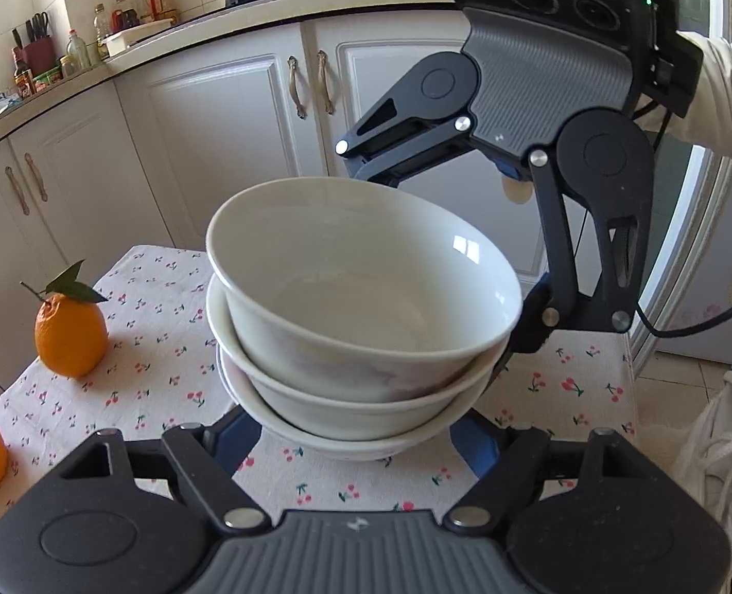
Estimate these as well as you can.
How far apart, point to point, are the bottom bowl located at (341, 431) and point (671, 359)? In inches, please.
45.0
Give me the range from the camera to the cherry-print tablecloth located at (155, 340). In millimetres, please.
332
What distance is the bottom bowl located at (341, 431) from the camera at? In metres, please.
0.107
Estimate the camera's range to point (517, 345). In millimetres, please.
144
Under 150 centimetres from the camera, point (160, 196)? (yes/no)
Yes
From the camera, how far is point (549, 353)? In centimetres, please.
27.8
